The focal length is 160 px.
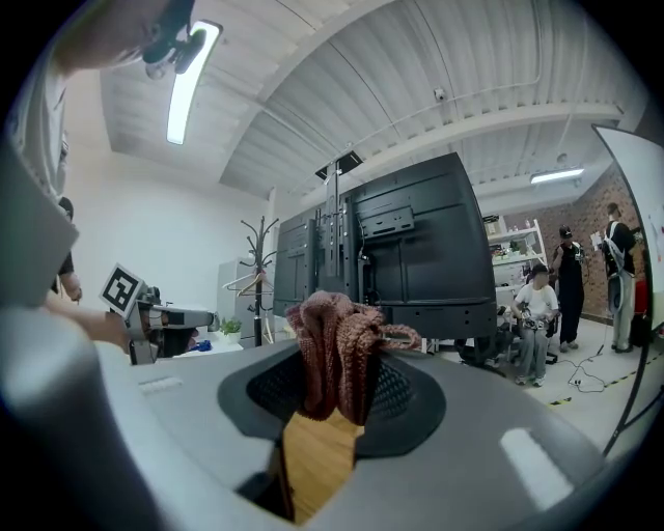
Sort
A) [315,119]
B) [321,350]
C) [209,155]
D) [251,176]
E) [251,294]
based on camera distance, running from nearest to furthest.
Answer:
[321,350], [251,294], [315,119], [209,155], [251,176]

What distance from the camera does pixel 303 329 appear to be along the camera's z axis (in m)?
0.089

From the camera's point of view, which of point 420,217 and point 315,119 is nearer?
point 420,217

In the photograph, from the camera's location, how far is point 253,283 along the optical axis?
3.211 ft

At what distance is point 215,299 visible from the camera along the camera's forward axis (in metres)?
1.635

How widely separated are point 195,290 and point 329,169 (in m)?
1.962

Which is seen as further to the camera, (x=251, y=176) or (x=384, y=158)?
(x=251, y=176)

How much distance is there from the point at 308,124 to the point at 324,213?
4.363ft

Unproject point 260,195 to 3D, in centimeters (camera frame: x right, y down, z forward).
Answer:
(-123.6, -113.2, 233.8)

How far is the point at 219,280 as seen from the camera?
167.0cm

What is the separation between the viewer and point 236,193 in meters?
2.022

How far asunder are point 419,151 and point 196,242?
2845mm

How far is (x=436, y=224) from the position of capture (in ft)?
1.546

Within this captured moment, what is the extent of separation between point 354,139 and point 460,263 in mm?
1836

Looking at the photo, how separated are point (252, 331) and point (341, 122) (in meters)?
2.385

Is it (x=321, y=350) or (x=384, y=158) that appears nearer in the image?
(x=321, y=350)

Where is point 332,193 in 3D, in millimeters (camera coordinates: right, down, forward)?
(-12, -320, 677)

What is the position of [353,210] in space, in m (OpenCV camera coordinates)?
(0.068, -0.202, 0.569)

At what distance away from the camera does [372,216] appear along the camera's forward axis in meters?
0.541

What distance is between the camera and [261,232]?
3.677ft

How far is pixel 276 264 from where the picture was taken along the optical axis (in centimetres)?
106.6

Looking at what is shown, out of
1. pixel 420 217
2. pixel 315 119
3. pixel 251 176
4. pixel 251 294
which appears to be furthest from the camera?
pixel 251 176

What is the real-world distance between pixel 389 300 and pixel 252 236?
2212 mm
